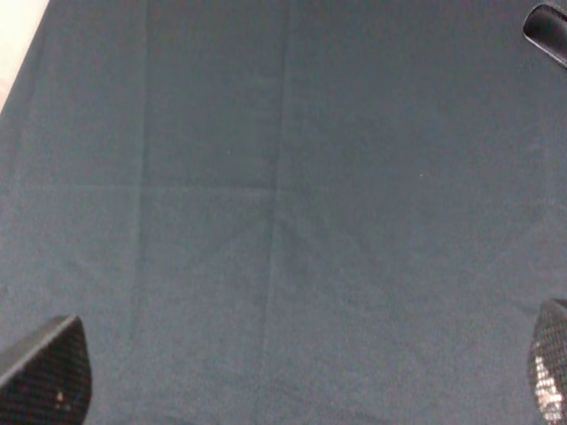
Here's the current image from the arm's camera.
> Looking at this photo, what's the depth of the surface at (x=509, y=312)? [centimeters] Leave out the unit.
35.2
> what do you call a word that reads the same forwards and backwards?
It's called a palindrome.
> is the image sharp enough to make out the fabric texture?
Yes, the weave and creases are visible, though the image is a bit grainy.
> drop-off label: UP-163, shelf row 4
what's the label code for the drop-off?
UP-163
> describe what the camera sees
A dark, creased cloth covers most of the view, with textured gripper fingers at the lower left and right edges and a shiny black object partly cut off at the top right.
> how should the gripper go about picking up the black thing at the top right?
Move over to it first, then grip gently across its narrow side.
